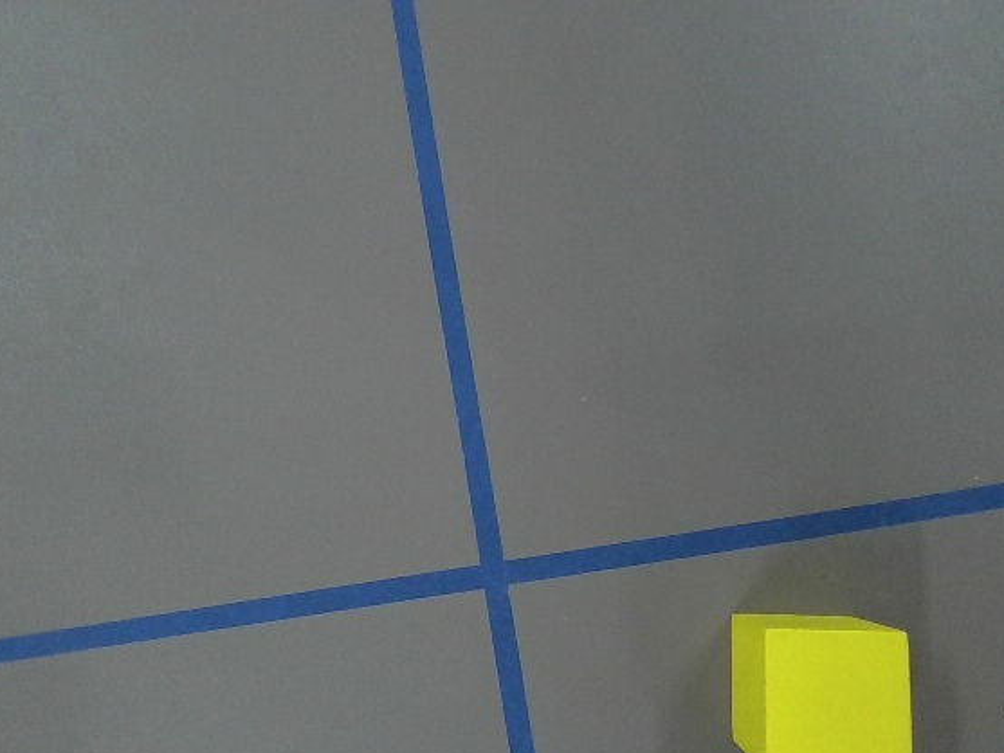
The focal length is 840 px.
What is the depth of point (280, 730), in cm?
34.7
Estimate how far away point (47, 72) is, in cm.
36.9
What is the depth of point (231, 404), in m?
0.355
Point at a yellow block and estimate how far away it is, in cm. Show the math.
Location: (821, 683)
Endpoints: (732, 697), (909, 697)
Span in the image = 909 - 732 = 177 px
Physical span ≈ 6.3 cm
Depth = focal length * physical span / span in the image = 840 * 6.3 / 177 = 29.9 cm
